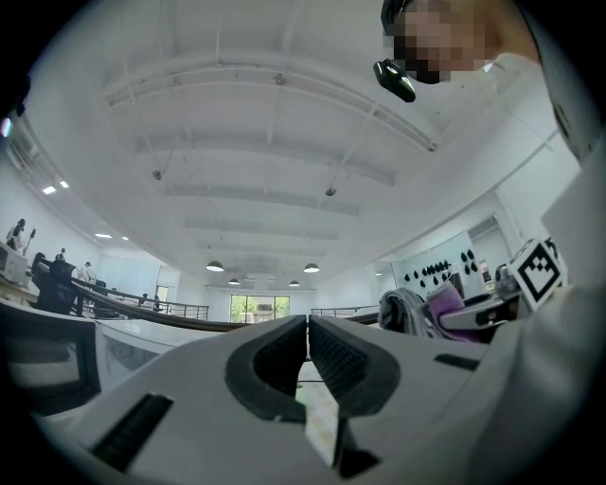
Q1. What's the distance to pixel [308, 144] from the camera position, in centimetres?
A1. 223.6 centimetres

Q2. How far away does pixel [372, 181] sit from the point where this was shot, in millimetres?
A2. 2998 millimetres

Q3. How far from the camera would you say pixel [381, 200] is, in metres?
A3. 3.550 metres

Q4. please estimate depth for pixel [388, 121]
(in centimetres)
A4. 158.8 centimetres

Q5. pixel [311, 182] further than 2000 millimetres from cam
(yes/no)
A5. yes

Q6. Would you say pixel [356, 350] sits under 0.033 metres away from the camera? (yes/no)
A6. no

